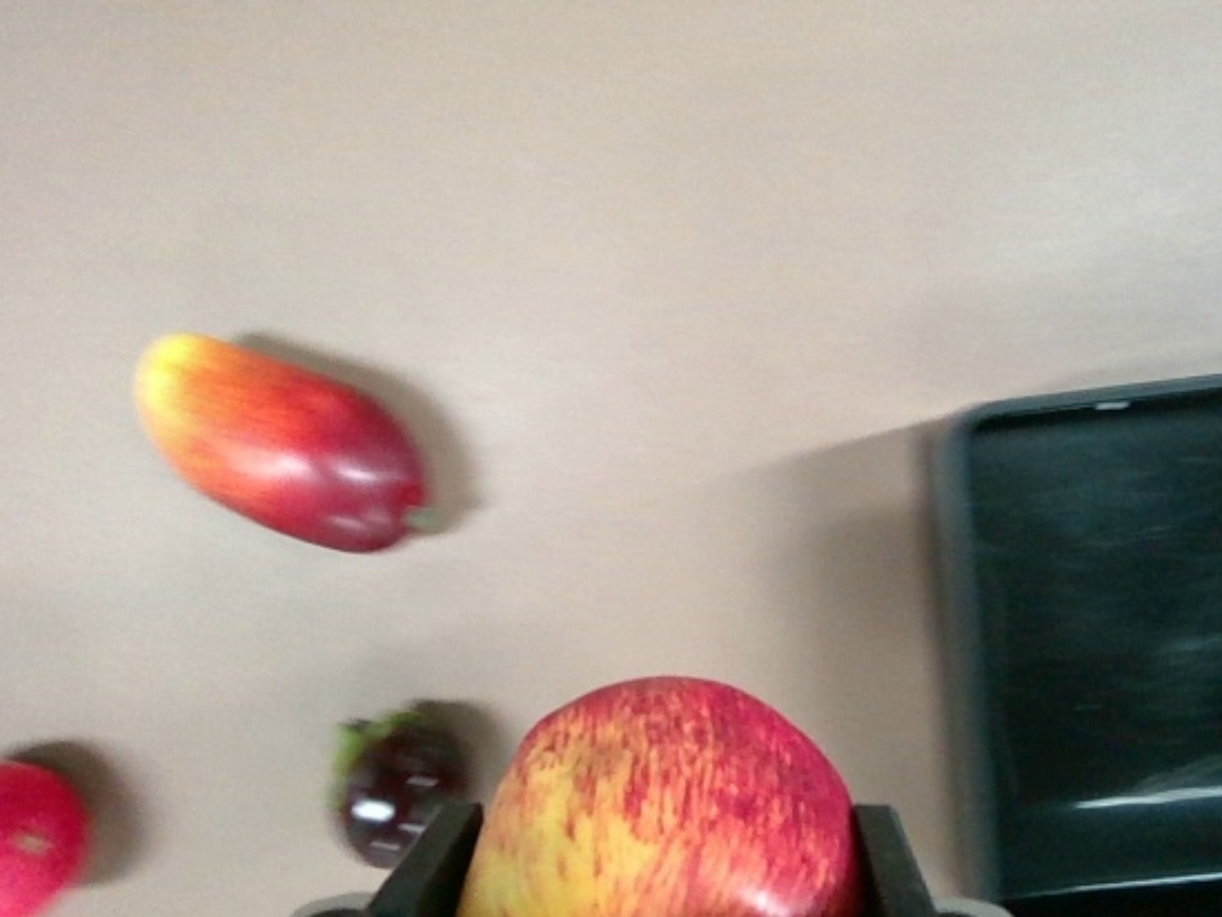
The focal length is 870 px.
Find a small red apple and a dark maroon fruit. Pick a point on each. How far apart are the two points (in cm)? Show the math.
Small red apple: at (41, 811), depth ≈ 37.6 cm
Dark maroon fruit: at (403, 766), depth ≈ 35.0 cm
Offset across the image ≈ 17.2 cm
Depth offset = 37.6 - 35.0 = 2.6 cm
Total distance = √(offset across the image² + depth offset²) = √(17.2² + 2.6²) = 17.4 cm
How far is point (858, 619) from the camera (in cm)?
37.6
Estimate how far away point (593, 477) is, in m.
0.370
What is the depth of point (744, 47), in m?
0.336
